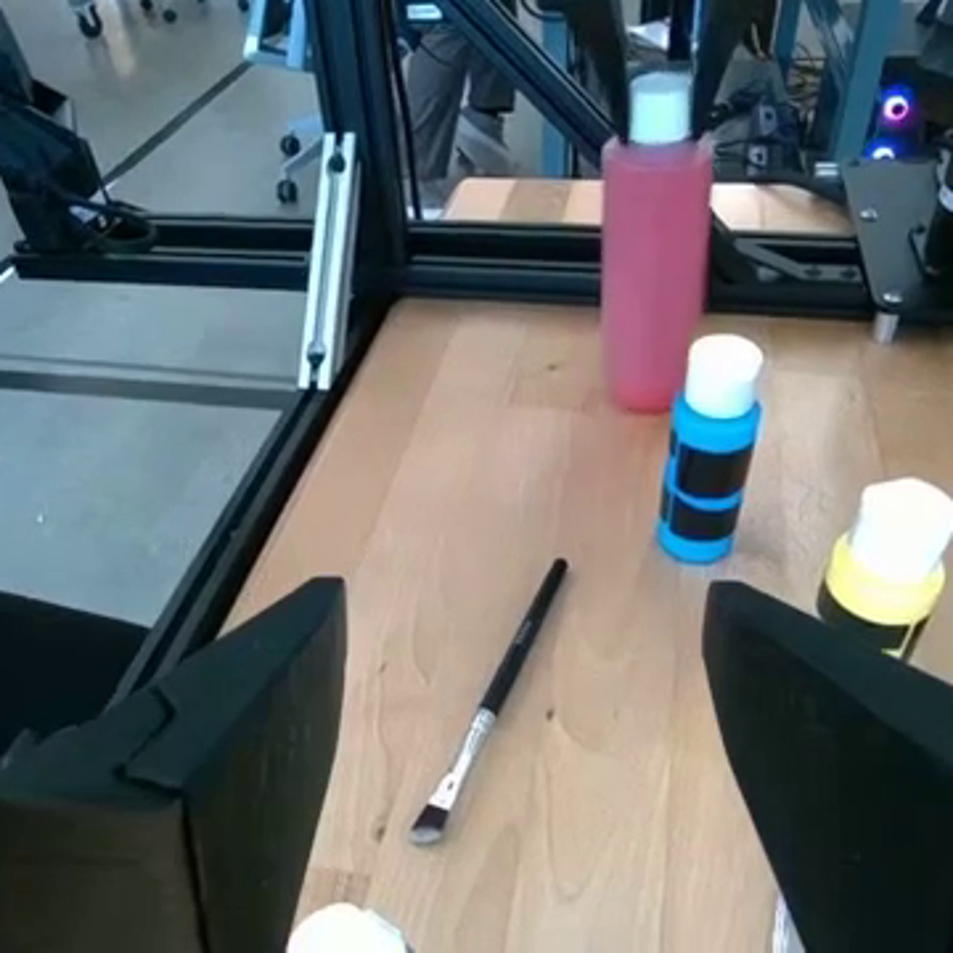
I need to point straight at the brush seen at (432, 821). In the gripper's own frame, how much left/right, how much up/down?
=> 18 mm left, then 159 mm down
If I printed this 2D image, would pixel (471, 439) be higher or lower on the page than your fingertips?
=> Higher
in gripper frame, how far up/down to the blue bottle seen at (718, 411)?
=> 39 mm down
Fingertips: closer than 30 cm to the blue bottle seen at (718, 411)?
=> Yes
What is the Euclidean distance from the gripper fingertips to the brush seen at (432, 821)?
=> About 210 mm
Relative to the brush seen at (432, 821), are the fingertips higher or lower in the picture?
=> Higher
